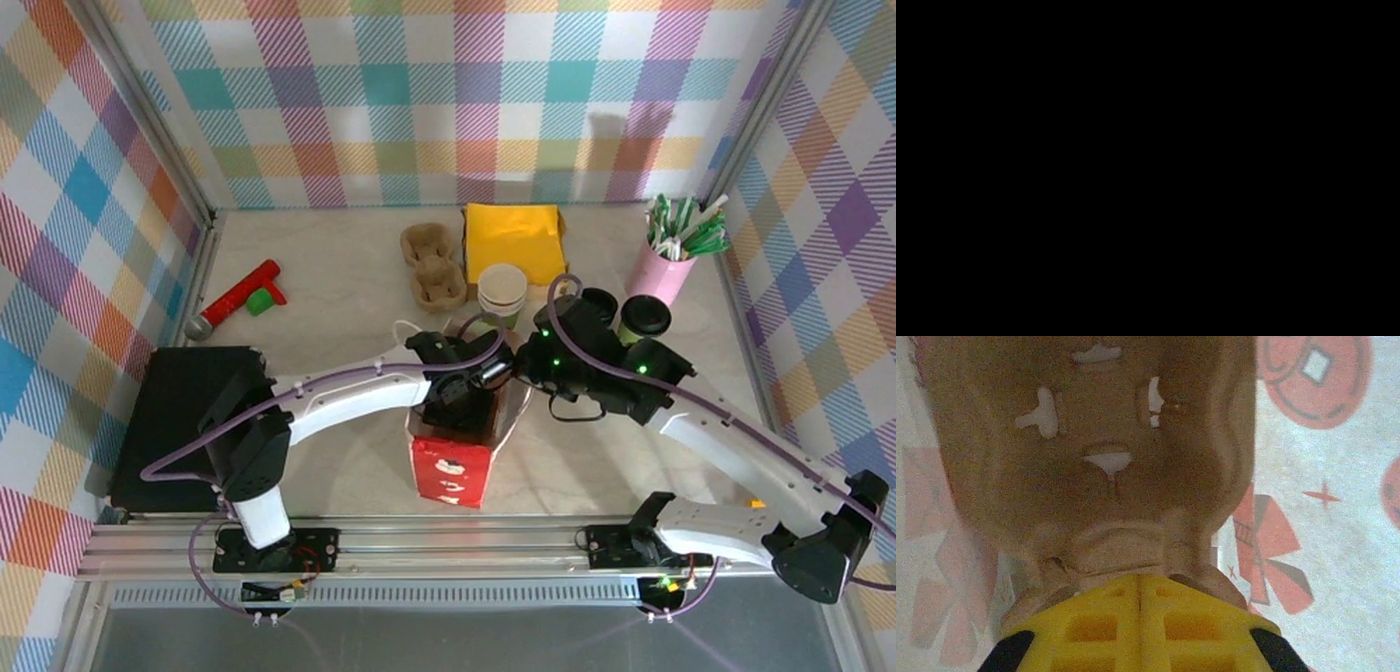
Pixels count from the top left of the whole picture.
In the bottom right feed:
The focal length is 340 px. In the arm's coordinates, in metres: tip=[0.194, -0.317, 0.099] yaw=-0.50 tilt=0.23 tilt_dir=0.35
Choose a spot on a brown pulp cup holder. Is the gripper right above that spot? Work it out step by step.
Brown pulp cup holder: at (1090, 419)
Going straight down, the gripper lands at: (1131, 560)
Offset right in the picture ~ -0.010 m
Offset up in the picture ~ 0.040 m
Picture right, in the arm's axes = (cos(yaw), sin(yaw)) = (cos(-0.50), sin(-0.50)) = (0.878, -0.479)
Picture up, in the arm's axes = (-sin(yaw), cos(yaw)) = (0.479, 0.878)
Move = offset right * picture right + offset up * picture up = -0.010 * (0.878, -0.479) + 0.040 * (0.479, 0.878) = (0.010, 0.040) m
Target = tip + move = (0.194, -0.317) + (0.010, 0.040) = (0.204, -0.277) m
Distance to move = sqrt(0.010**2 + 0.040**2) = 0.041 m
Lined up (within 0.02 m)? 0.041 >= 0.02, so no
